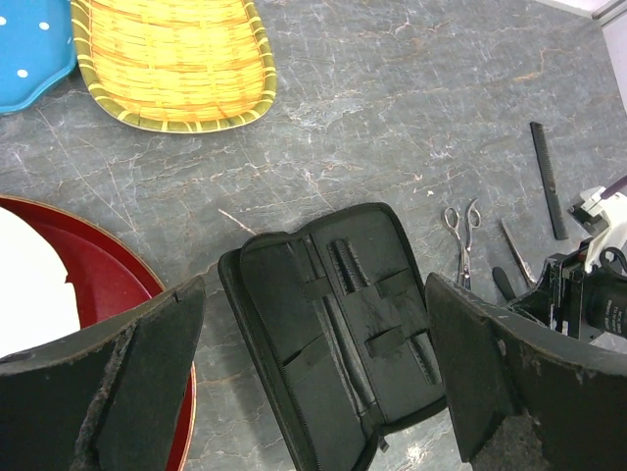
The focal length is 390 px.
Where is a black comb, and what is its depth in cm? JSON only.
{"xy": [545, 166], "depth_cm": 57.1}
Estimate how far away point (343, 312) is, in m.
0.379
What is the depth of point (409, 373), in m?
0.387
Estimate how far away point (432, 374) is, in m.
0.389
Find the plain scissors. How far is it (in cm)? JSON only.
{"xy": [473, 218], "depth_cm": 49.1}
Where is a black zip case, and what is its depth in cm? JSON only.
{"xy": [327, 296], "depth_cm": 37.6}
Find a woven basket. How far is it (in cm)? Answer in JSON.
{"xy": [170, 66], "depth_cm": 36.1}
